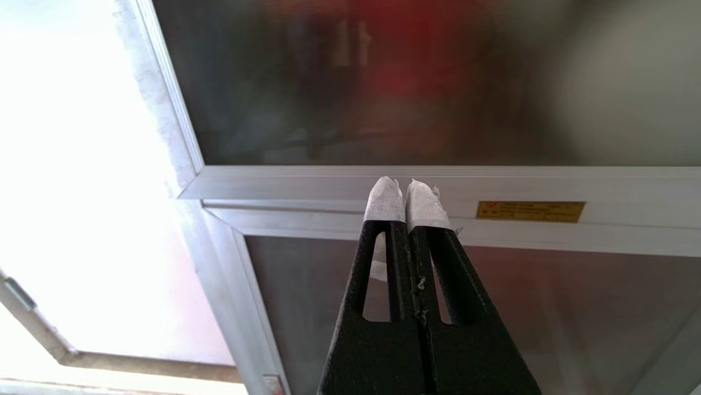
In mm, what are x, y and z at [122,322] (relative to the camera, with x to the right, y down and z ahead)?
(-529, 292, 978)

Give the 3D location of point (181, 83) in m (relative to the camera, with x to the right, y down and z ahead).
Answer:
(-0.134, -0.091, 0.339)

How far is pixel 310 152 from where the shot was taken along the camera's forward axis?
366 mm

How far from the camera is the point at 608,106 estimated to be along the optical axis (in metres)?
0.304

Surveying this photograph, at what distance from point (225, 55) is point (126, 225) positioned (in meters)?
0.557

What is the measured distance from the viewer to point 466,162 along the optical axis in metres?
0.346

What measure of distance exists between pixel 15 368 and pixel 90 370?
22.9 cm

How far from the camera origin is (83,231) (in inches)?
31.04

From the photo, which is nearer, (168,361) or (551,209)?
(551,209)

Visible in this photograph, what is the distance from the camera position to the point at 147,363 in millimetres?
1077

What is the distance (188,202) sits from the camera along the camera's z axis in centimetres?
40.7

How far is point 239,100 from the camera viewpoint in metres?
0.344

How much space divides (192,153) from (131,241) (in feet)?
1.652

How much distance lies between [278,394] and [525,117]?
1.759 feet

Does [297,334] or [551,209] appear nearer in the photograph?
[551,209]

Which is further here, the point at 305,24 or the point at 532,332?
the point at 532,332

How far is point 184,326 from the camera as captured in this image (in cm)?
94.8
